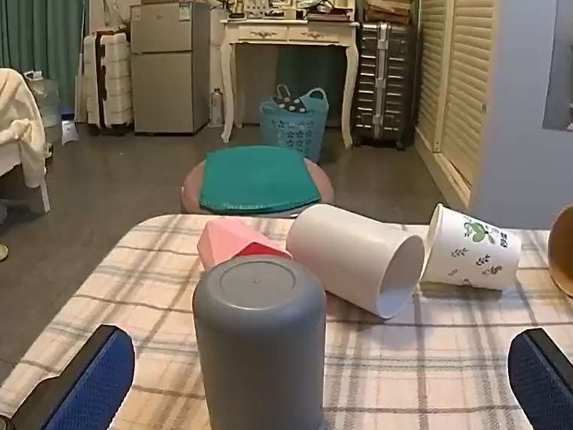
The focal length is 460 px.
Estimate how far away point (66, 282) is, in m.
1.23
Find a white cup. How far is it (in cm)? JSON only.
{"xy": [359, 261], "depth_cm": 34.7}
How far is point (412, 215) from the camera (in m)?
1.82
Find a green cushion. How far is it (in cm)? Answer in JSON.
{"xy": [255, 179], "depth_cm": 77.4}
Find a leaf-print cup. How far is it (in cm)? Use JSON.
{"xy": [471, 250], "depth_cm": 37.8}
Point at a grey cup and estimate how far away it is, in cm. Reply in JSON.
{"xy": [259, 354], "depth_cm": 21.0}
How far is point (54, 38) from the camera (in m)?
2.92
